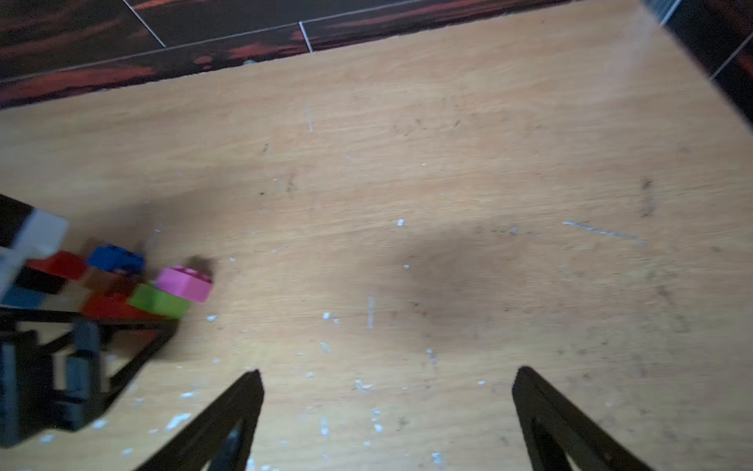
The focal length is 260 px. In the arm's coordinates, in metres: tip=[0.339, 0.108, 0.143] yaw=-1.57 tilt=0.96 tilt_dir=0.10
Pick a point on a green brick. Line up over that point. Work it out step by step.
Green brick: at (150, 300)
Where the gripper would land: (404, 384)
Offset right in the image ≈ -0.224 m
Offset up in the image ≈ 0.060 m
Image right, in the arm's axes = (cos(yaw), sin(yaw)) = (cos(-1.57), sin(-1.57)) = (0.001, -1.000)
Image up, in the arm's axes = (-sin(yaw), cos(yaw)) = (1.000, 0.001)
Move = offset right * image right + offset up * image up = -0.224 * (0.001, -1.000) + 0.060 * (1.000, 0.001) = (0.060, 0.224) m
New position = tip + move = (0.339, 0.108) + (0.060, 0.224) = (0.399, 0.332) m
Distance to move = sqrt(0.060^2 + 0.224^2) = 0.232 m
Already lined up (within 0.02 m)? 0.232 >= 0.02, so no
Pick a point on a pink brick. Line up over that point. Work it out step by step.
Pink brick: at (181, 282)
Where the gripper would land: (404, 384)
Offset right in the image ≈ -0.204 m
Offset up in the image ≈ 0.077 m
Image right, in the arm's axes = (cos(yaw), sin(yaw)) = (cos(-1.57), sin(-1.57)) = (0.001, -1.000)
Image up, in the arm's axes = (-sin(yaw), cos(yaw)) = (1.000, 0.001)
Move = offset right * image right + offset up * image up = -0.204 * (0.001, -1.000) + 0.077 * (1.000, 0.001) = (0.077, 0.204) m
New position = tip + move = (0.339, 0.108) + (0.077, 0.204) = (0.416, 0.312) m
Distance to move = sqrt(0.077^2 + 0.204^2) = 0.218 m
Already lined up (within 0.02 m)? 0.218 >= 0.02, so no
